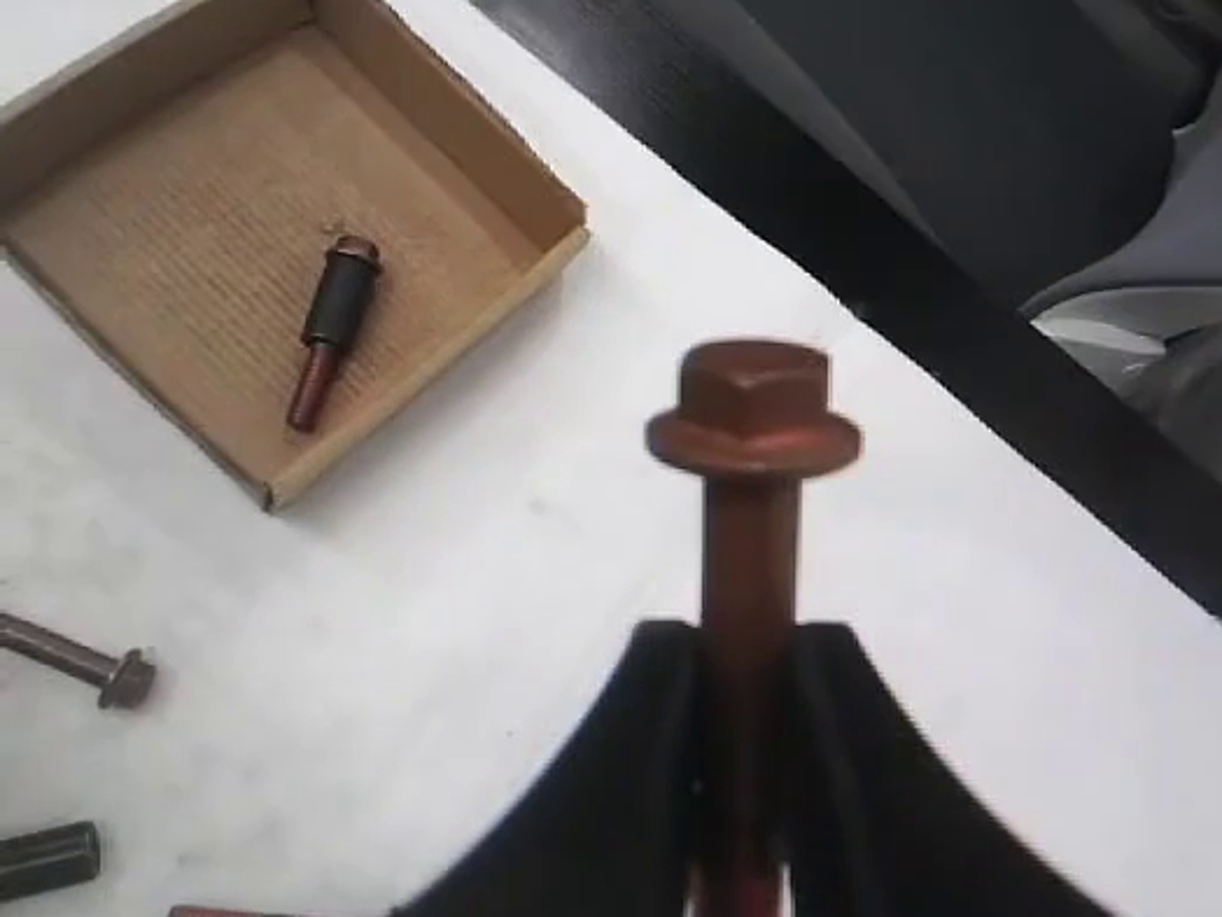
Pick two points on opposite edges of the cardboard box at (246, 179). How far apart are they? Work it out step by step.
True span ~ 15.6 cm
Edge pixels: (117, 40), (432, 378)
Span in the image = sqrt((432 - 117)**2 + (378 - 40)**2) = 462 px
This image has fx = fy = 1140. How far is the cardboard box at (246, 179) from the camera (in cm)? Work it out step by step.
Depth = focal length * true span / span in the image = 1140 * 15.6 / 462 = 38.5 cm
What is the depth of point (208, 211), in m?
0.42
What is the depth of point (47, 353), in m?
0.39
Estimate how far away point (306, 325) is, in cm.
41.5
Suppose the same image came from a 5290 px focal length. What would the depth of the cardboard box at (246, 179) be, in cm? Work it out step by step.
Depth = focal length * true span / span in the image = 5290 * 15.6 / 462 = 178.6 cm
